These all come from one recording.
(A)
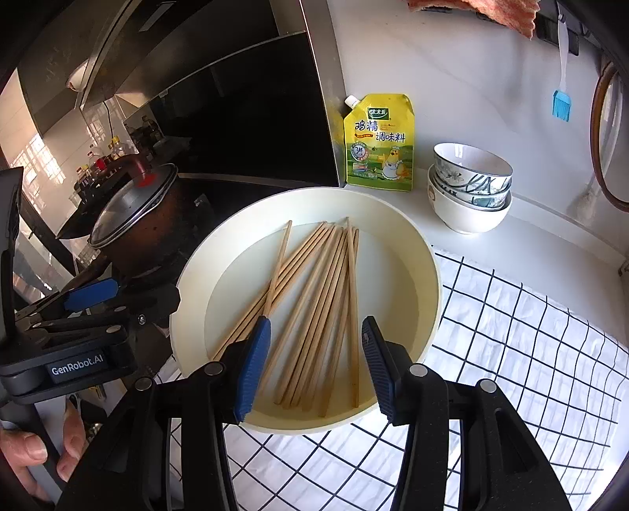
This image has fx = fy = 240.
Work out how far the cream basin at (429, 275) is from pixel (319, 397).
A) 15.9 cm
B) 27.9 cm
A) 15.9 cm
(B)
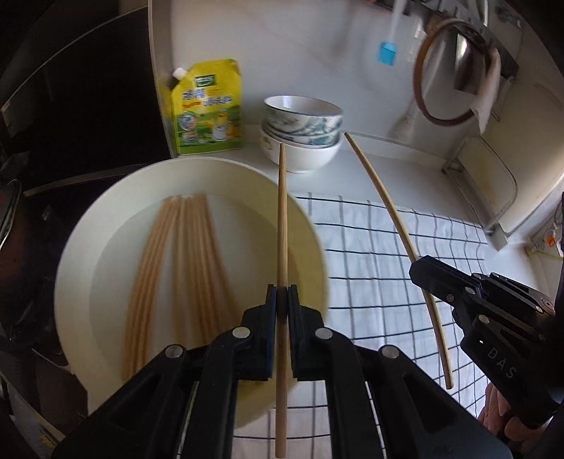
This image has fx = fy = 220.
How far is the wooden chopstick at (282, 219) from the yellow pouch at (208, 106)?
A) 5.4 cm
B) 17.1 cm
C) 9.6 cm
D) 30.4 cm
D) 30.4 cm
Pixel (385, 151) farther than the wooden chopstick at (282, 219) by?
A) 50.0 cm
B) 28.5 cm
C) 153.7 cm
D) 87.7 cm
B) 28.5 cm
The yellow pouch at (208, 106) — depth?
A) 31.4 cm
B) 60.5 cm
A) 31.4 cm
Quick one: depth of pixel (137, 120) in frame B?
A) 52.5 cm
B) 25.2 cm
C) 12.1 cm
B) 25.2 cm
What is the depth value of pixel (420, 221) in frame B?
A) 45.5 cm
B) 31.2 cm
B) 31.2 cm
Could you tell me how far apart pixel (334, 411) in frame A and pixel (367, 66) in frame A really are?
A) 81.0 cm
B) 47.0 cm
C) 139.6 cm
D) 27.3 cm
B) 47.0 cm
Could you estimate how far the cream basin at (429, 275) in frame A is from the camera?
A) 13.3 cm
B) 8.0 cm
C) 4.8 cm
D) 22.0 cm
D) 22.0 cm
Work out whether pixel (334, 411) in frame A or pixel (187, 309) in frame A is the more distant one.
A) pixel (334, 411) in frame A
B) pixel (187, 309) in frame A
B) pixel (187, 309) in frame A
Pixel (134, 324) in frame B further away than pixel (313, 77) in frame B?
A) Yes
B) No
B) No
